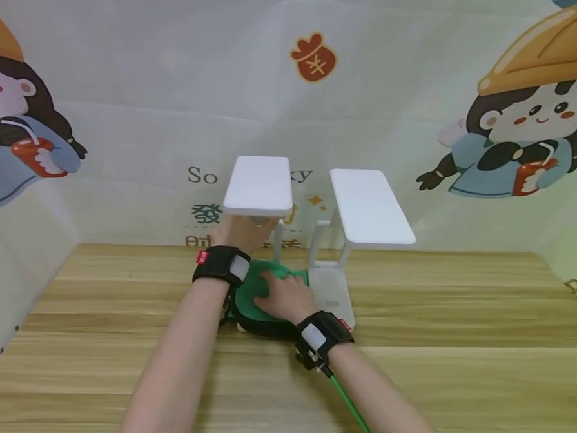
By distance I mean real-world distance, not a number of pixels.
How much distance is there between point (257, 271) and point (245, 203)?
0.28m

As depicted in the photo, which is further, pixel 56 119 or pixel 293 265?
pixel 293 265

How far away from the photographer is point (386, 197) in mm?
404

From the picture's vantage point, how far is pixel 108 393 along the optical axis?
1.484 feet

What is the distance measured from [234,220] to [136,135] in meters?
0.22

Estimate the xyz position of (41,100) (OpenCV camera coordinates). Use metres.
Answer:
(-0.371, -0.193, 0.475)

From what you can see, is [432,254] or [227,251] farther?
[432,254]

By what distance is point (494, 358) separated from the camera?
55.9 centimetres

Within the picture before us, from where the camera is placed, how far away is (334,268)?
0.65 metres

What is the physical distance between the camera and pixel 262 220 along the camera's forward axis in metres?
0.54

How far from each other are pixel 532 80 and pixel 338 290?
1.483 ft

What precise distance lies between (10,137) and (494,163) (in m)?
0.79

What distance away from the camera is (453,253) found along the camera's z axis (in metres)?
0.73

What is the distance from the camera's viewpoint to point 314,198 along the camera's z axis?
0.63 m

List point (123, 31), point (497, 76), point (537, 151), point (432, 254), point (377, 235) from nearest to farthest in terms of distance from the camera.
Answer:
point (377, 235) → point (123, 31) → point (497, 76) → point (537, 151) → point (432, 254)

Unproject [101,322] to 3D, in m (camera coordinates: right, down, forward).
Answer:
(-0.316, 0.200, 0.547)

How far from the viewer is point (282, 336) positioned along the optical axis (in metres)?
0.54

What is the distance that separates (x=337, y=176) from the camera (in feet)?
1.42

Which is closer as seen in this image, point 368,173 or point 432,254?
point 368,173

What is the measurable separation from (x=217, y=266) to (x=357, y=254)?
0.37 m

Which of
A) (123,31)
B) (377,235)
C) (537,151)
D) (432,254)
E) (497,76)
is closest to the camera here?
(377,235)

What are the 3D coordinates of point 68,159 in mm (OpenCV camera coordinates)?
(-377, -109, 547)

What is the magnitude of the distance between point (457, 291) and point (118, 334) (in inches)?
24.18
